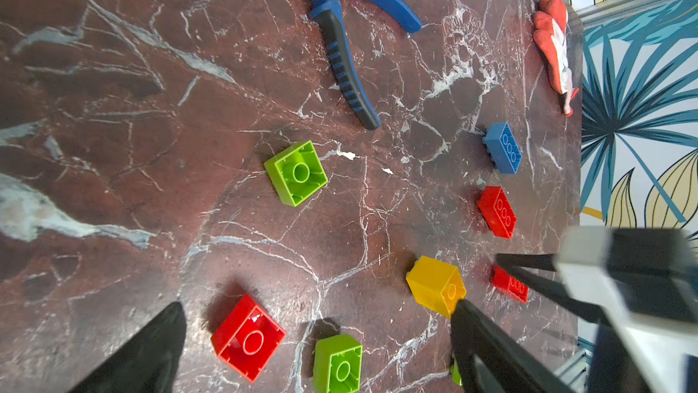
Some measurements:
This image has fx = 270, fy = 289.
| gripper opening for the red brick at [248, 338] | 4 cm. |
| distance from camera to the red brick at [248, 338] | 17 cm. |
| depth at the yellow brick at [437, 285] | 25 cm. |
